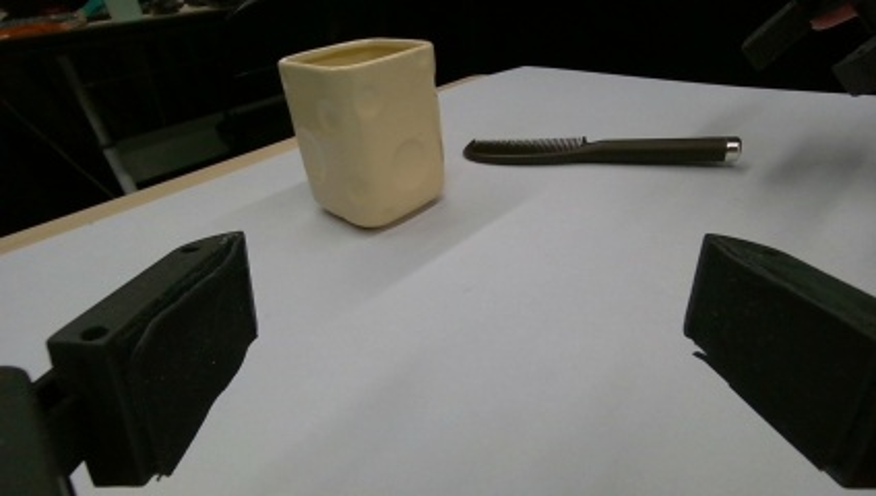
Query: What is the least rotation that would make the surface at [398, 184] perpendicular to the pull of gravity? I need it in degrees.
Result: 88
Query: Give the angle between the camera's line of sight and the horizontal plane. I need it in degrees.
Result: 33
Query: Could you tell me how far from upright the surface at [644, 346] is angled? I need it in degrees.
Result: 90
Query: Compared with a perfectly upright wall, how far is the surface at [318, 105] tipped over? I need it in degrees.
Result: 1
